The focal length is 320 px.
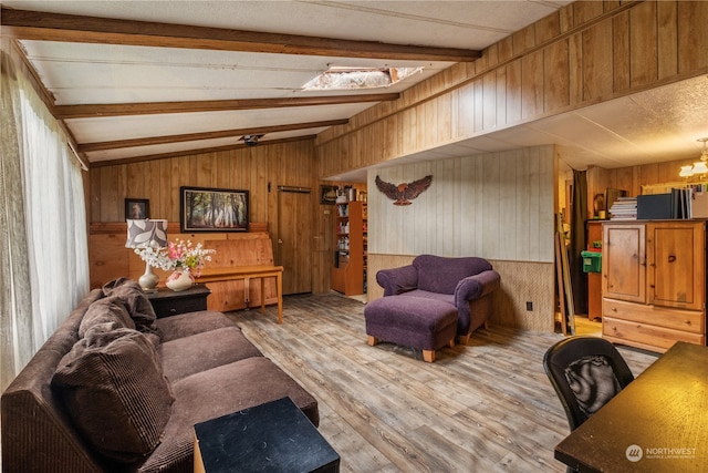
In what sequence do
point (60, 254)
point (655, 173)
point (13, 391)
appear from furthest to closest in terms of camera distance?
1. point (655, 173)
2. point (60, 254)
3. point (13, 391)

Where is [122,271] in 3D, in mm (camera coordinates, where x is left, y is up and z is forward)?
(3194, -488, 4430)

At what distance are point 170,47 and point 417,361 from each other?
3015 mm

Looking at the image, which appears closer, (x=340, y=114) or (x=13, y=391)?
(x=13, y=391)

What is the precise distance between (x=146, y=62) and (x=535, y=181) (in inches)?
151

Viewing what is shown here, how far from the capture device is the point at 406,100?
4074 millimetres

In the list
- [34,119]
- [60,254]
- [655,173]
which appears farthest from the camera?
[655,173]

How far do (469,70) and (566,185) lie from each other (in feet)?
10.3

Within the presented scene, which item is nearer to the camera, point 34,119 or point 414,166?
point 34,119

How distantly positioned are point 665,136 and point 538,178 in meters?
1.15

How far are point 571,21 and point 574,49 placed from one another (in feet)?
0.68

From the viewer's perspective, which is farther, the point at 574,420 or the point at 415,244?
the point at 415,244

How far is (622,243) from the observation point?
327 cm

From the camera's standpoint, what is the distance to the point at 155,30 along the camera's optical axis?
175 cm

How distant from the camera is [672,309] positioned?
9.77 ft

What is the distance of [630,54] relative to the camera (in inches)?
88.8

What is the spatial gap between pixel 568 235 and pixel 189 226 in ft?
19.1

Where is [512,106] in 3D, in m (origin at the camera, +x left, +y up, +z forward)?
(-1.45, 1.18, 2.94)

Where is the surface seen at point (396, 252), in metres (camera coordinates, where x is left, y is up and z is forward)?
(-0.68, -0.25, 5.11)

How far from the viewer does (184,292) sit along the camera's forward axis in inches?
125

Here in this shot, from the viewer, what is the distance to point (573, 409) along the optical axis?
1.01 meters

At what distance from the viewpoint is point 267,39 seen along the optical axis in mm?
2102

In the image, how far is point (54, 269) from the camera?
200 centimetres
